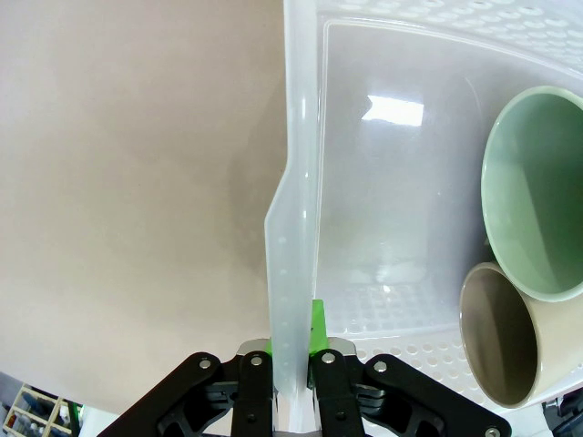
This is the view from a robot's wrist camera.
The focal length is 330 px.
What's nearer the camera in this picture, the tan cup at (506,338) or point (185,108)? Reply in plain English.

Point (185,108) is closer.

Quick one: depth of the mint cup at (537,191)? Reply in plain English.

Depth: 15.0 centimeters.

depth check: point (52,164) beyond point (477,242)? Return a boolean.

False

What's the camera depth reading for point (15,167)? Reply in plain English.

I'd say 15.1 centimeters.

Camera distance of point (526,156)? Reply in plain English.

Roughly 14.2 centimeters.

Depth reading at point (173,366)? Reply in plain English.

Somewhere near 24.2 centimeters.

